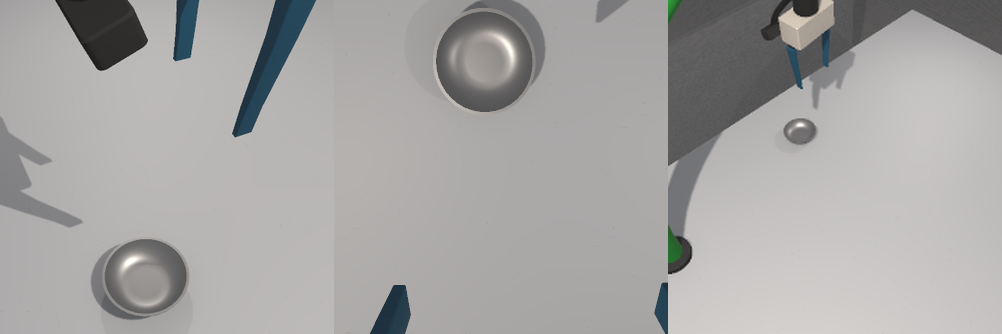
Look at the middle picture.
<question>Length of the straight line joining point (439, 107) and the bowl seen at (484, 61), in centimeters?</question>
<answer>Just about 6.7 centimeters.</answer>
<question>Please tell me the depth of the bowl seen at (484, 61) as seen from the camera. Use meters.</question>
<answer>Roughly 0.317 meters.</answer>
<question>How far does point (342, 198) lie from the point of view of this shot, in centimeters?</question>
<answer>Depth: 37.1 centimeters.</answer>
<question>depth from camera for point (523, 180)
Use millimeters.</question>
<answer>Roughly 376 millimeters from the viewpoint.</answer>
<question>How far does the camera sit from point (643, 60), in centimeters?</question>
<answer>Depth: 33.0 centimeters.</answer>
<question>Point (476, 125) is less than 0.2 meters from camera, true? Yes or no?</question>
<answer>No</answer>
